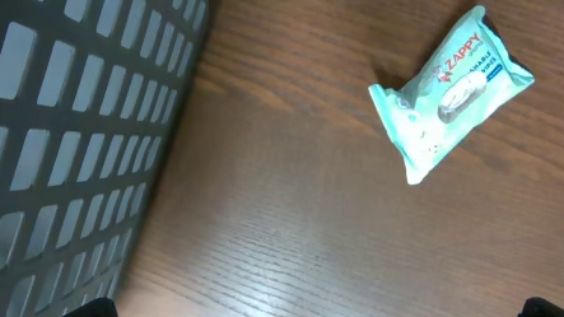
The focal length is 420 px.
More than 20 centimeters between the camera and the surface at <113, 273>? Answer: yes
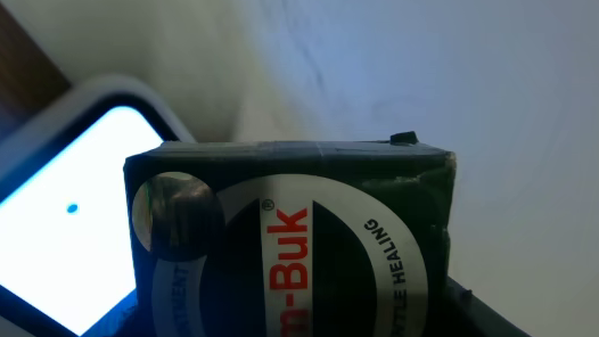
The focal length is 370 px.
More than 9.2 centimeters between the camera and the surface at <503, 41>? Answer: yes
